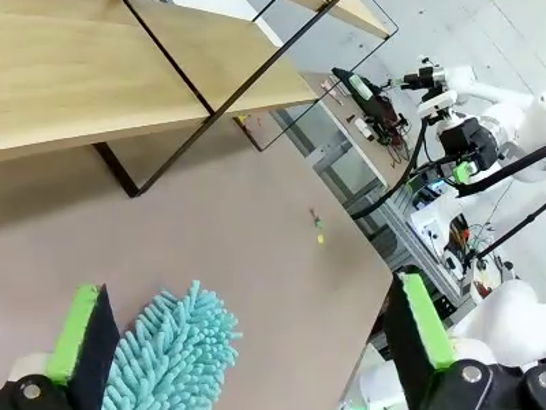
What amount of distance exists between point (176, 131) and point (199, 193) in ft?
0.41

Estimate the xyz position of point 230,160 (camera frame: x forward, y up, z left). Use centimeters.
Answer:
(86.3, 7.7, 7.5)

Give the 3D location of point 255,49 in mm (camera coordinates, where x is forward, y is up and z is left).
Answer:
(806, 261, 28)

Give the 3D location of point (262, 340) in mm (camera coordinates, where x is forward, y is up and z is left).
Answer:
(640, -180, 13)

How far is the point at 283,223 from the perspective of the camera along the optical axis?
0.88m

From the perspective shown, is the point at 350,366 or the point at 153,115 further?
the point at 350,366

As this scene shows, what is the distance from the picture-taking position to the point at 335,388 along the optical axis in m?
0.69

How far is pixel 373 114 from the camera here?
7.878 ft

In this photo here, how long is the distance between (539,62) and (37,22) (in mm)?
3500

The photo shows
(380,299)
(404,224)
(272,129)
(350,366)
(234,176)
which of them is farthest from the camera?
(404,224)

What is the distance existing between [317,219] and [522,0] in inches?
117.26

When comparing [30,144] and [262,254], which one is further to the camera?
[262,254]

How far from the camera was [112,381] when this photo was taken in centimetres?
41.6

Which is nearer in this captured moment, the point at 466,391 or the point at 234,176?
the point at 466,391

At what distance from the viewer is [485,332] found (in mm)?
869

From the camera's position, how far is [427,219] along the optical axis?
6.692 ft

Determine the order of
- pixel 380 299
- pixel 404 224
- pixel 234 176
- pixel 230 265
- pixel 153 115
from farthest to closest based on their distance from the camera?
pixel 404 224 → pixel 380 299 → pixel 234 176 → pixel 230 265 → pixel 153 115

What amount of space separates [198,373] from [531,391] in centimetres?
43.1

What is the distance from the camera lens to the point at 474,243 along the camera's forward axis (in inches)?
104.94

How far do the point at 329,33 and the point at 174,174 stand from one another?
3130 millimetres

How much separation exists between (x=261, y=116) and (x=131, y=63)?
0.61 m

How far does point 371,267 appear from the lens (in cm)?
105.5

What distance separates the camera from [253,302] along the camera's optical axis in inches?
26.55
